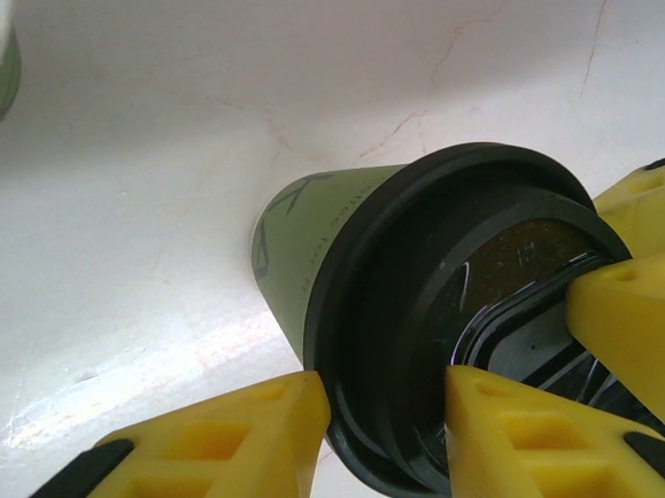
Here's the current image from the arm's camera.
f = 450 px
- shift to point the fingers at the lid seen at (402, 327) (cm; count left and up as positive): [-0.5, 1.8]
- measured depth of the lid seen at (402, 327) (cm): 8.4
